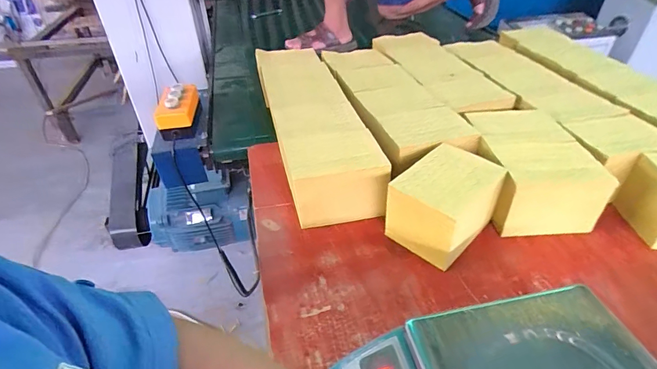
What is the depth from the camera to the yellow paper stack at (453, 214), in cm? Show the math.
Edge pixels: (470, 152), (409, 250)
Physical span across the line of sight ≈ 19.3 cm
Apparent span = √((470 - 409)² + (250 - 152)²) = 115 px
Focal length ≈ 370 px
Depth = focal length · physical span / apparent span = 370 · 19.3 / 115 = 62.1 cm
